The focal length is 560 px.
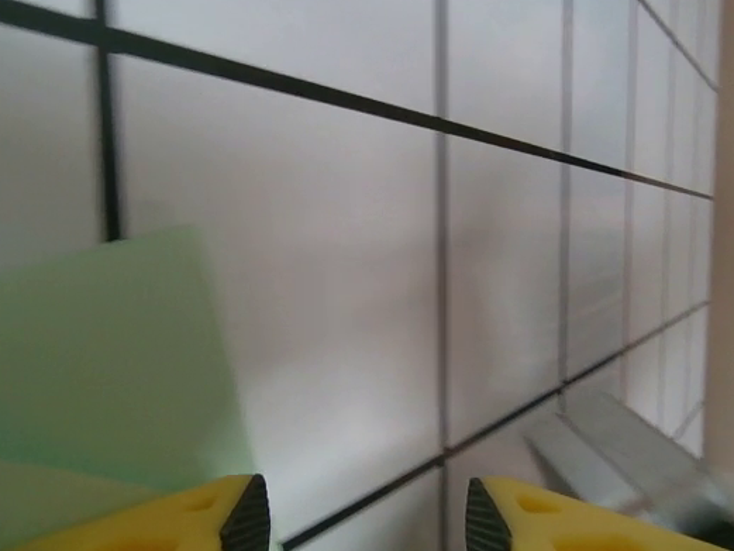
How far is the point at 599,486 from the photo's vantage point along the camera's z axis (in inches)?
4.28

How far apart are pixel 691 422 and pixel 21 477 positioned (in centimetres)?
55.9

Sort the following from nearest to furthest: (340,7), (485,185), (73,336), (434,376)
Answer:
(73,336), (340,7), (434,376), (485,185)

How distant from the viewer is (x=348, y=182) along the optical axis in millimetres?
134

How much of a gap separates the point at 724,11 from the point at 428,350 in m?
0.619

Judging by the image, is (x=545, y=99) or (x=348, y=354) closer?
(x=348, y=354)

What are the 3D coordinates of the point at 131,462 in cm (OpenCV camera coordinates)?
(-4.0, 3.2, 9.2)

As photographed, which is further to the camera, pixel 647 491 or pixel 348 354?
pixel 348 354

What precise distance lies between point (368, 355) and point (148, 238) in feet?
0.215

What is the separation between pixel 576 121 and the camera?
0.250 metres

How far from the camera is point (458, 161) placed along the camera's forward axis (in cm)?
17.2

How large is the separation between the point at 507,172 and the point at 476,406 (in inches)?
3.23

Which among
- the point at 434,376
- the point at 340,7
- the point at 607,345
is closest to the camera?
the point at 340,7

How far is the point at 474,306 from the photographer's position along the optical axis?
0.601ft

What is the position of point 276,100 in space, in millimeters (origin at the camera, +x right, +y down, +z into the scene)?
(-19, -36, 116)

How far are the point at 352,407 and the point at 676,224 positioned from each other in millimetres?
377

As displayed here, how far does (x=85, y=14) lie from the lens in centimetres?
8.6

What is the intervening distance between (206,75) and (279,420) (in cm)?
7.0

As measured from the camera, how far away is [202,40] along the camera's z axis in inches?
4.01

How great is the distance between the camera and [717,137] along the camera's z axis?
1.933ft

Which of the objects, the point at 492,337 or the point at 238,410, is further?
the point at 492,337

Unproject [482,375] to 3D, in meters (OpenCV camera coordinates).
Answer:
(0.039, 0.034, 0.189)

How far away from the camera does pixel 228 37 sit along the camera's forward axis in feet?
0.349
